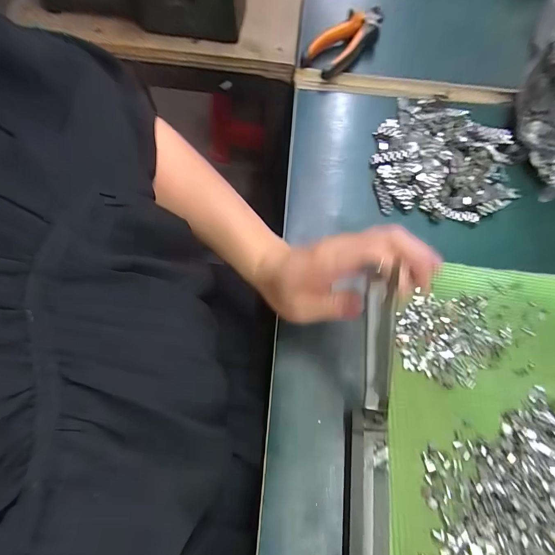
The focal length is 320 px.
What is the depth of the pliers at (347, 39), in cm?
43.7
